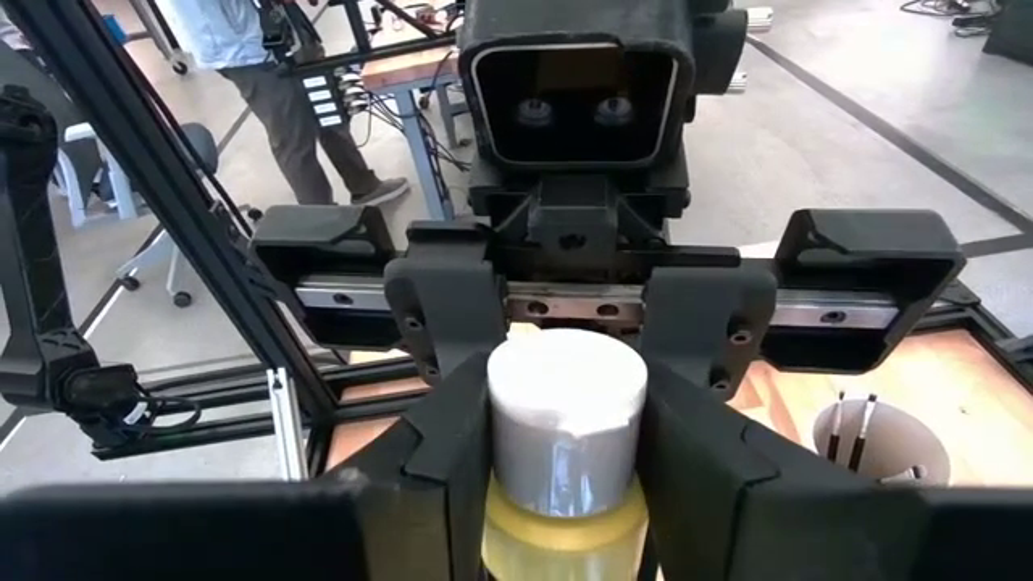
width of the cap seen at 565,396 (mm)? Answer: 23 mm.
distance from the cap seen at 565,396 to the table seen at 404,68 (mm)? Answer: 1669 mm.
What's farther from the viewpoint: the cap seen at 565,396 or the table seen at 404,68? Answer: The table.
